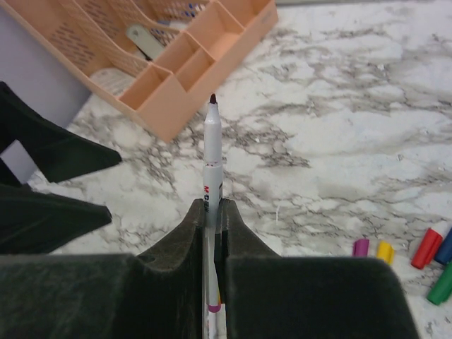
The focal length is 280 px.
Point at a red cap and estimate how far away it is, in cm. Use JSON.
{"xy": [432, 240], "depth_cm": 26.6}
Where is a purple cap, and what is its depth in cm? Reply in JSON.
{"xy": [361, 244], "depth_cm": 28.8}
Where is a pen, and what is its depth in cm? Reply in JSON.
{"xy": [212, 169], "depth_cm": 13.4}
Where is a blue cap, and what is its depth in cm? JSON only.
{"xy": [440, 256], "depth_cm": 25.9}
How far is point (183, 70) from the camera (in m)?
0.461
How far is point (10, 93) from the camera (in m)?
0.239
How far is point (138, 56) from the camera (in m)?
0.612
